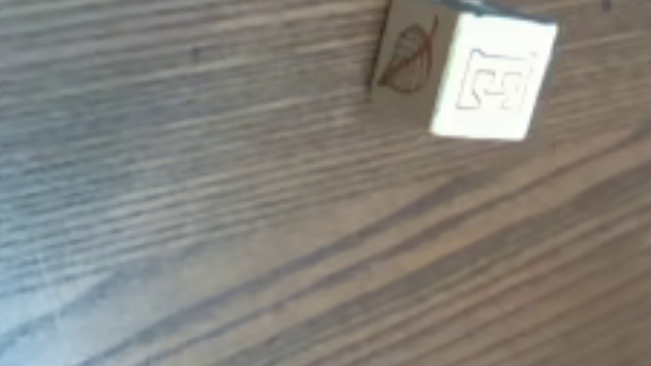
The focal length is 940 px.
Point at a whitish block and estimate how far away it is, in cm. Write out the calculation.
Location: (465, 50)
Opposite edges: (382, 48), (539, 87)
Size in pixels = √((539 − 382)² + (87 − 48)²) = 162 px
Physical size ≈ 3.9 cm
Distance from the camera = focal length × physical size / size in pixels = 940 × 3.9 / 162 = 22.6 cm
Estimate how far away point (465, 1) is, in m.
0.240
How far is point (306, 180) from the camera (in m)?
0.251
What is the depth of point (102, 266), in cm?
23.6
